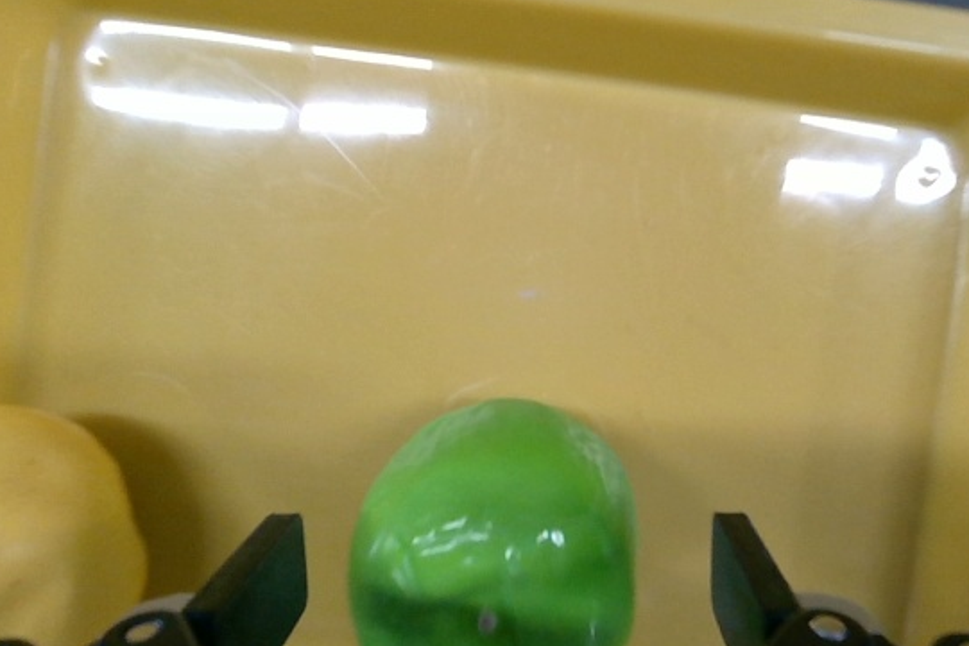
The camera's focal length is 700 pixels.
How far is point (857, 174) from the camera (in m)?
0.214
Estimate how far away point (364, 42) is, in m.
0.208
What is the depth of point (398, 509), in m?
0.154
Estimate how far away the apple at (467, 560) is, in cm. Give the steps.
Actual span ≈ 6.5 cm
Edge pixels: (350, 560), (634, 560)
Span in pixels = 634 - 350 = 284 px
Depth = focal length × actual span / span in pixels = 700 × 6.5 / 284 = 16.0 cm
